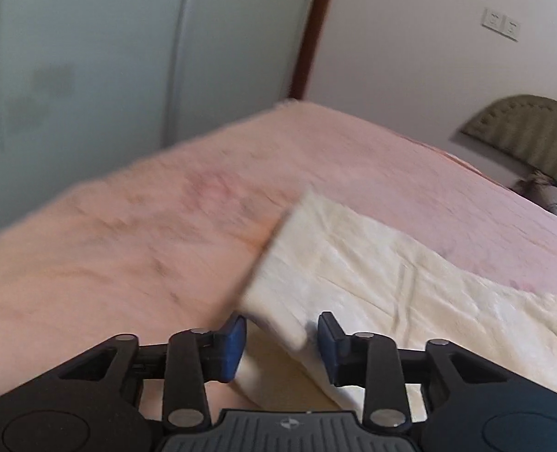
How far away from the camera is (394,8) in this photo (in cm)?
119.6

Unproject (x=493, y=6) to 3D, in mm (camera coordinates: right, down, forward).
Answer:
(849, -902, 987)

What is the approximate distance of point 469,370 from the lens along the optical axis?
8.0cm

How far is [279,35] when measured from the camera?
120.5 centimetres

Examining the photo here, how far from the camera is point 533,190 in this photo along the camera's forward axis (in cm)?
104.6

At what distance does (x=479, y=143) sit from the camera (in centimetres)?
124.5

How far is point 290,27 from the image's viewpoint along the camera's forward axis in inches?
49.12

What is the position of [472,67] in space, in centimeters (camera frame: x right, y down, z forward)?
(77.9, -65.6, 114.3)

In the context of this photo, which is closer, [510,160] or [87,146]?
[87,146]

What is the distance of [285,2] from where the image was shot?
3.683 ft

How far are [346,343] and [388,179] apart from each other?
434 millimetres

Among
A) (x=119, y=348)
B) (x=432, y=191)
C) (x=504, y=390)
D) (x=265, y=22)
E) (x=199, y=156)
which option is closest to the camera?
(x=504, y=390)

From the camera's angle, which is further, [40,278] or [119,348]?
[40,278]

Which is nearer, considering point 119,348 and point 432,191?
point 119,348

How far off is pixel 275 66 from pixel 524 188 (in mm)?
1100

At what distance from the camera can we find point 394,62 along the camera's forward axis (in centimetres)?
130.1

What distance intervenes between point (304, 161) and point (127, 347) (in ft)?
1.358

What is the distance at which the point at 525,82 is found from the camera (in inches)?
41.22

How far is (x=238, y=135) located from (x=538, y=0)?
4.622 ft

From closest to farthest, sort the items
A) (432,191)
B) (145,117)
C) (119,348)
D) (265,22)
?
(119,348), (432,191), (145,117), (265,22)

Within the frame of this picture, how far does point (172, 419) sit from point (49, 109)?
689mm

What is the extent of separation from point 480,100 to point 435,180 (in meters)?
0.948

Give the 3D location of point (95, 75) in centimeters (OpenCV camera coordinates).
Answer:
(-38.3, -31.5, 60.2)
